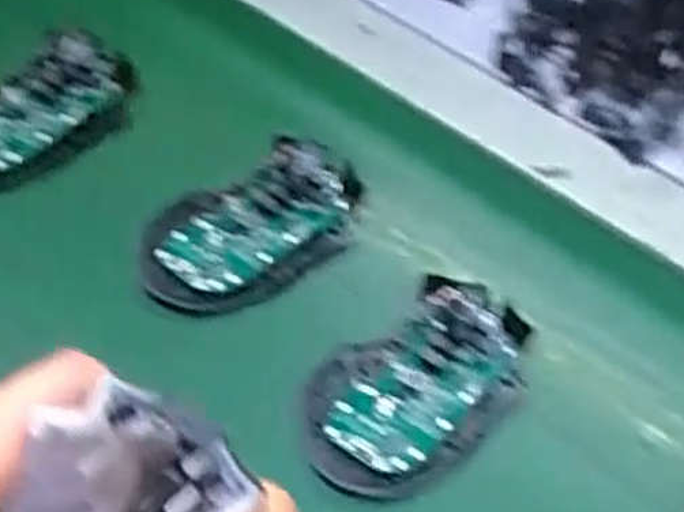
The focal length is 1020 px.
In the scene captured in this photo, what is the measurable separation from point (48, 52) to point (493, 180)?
9.68 inches

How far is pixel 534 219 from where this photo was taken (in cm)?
52.7

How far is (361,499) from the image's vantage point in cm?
40.4

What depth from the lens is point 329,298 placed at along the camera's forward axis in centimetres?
47.1

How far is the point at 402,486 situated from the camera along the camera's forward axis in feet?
1.323

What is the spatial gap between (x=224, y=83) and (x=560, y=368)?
0.878 feet

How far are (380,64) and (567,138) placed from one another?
11.9 cm

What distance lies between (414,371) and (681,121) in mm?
229

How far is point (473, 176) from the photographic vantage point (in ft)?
1.811

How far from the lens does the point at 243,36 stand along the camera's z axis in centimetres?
61.5

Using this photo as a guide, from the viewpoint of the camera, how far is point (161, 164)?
2.090 ft

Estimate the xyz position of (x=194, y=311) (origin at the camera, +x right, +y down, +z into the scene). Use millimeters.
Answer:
(-67, 26, 475)

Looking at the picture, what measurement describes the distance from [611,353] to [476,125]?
17.4 centimetres

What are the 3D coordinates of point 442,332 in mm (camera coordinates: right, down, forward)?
(44, 34, 450)

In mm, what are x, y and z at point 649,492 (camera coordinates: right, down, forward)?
(125, 96, 402)

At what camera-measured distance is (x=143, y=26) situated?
61.8cm

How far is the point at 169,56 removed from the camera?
24.05 inches

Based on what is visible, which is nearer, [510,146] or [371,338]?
[371,338]

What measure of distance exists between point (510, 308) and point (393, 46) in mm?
216
